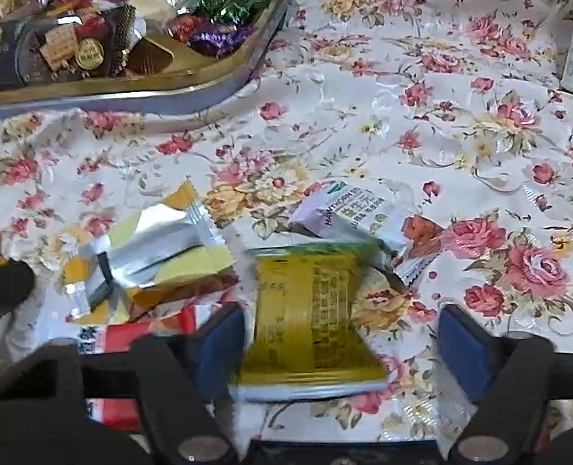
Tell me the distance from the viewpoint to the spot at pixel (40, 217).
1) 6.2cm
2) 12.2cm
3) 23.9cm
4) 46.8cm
3)
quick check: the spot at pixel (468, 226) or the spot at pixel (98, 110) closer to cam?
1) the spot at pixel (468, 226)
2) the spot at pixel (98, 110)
1)
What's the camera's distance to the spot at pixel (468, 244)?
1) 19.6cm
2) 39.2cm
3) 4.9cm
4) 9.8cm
1)
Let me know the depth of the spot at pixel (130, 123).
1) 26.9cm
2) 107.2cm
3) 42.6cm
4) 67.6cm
1)
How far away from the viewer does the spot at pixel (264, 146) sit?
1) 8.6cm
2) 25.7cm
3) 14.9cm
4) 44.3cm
2)
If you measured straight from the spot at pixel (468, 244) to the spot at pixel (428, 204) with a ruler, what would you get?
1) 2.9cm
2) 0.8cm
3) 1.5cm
1)
